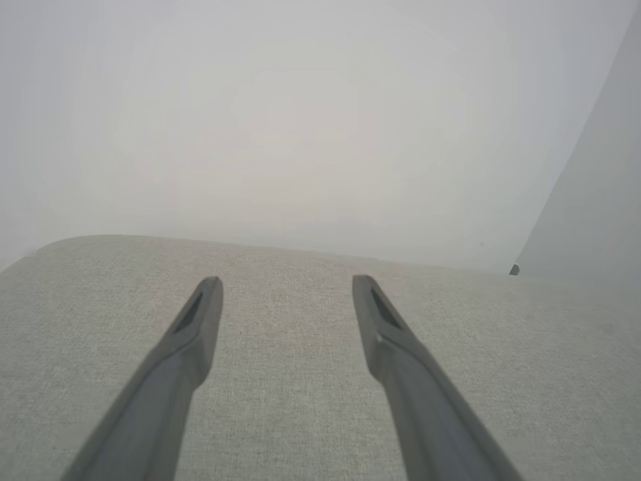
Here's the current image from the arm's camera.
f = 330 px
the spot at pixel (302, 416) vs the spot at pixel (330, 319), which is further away the spot at pixel (330, 319)
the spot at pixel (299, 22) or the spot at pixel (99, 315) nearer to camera the spot at pixel (99, 315)
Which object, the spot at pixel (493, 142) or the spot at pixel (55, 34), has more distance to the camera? the spot at pixel (493, 142)
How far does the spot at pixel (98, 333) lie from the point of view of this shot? about 10.7 in
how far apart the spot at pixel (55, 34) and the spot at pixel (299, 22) about 16.0 in
